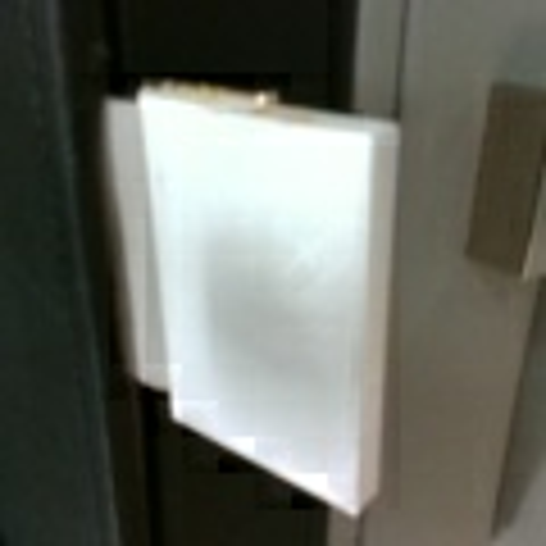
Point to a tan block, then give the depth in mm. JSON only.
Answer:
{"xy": [511, 184], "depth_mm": 131}

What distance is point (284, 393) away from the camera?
7.8 centimetres

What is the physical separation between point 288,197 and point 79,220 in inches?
1.41

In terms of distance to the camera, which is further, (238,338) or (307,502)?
(307,502)

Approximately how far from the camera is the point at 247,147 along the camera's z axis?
0.225ft

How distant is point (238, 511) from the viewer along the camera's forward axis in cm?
13.0

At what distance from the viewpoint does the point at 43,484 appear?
134 mm

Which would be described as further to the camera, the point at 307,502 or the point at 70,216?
the point at 307,502

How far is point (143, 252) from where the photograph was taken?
0.09 meters

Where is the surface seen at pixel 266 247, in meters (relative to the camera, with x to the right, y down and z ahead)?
(-0.003, -0.005, 0.072)

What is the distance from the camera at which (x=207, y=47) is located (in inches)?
3.62

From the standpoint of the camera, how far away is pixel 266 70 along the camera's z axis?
99 mm

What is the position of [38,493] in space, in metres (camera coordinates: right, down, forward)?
(-0.051, 0.039, 0.138)

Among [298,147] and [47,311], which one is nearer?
[298,147]

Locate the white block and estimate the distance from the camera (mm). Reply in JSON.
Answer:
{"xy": [266, 298], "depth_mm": 75}

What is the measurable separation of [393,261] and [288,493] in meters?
0.05

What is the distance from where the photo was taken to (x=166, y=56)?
0.09 metres

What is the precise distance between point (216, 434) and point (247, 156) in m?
0.04

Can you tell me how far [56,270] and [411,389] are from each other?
0.08 m
